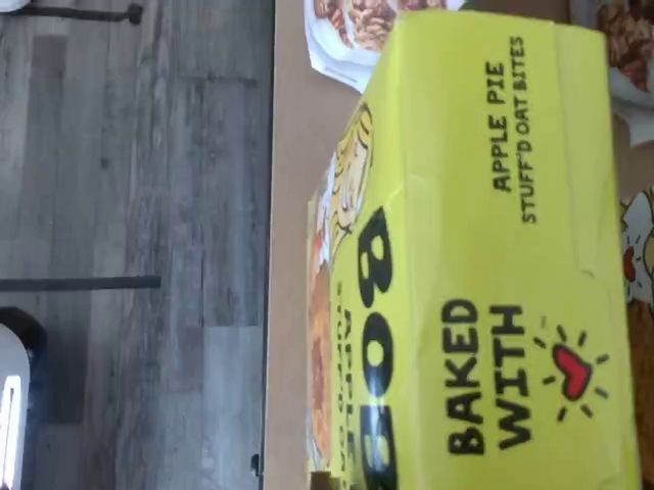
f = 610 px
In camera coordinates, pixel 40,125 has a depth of 1003 millimetres.
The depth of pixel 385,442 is 129 millimetres.
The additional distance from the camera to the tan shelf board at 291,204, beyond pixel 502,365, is 161 millimetres.
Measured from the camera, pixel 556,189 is 126 millimetres away.
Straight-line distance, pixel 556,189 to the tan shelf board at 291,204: 165 millimetres.
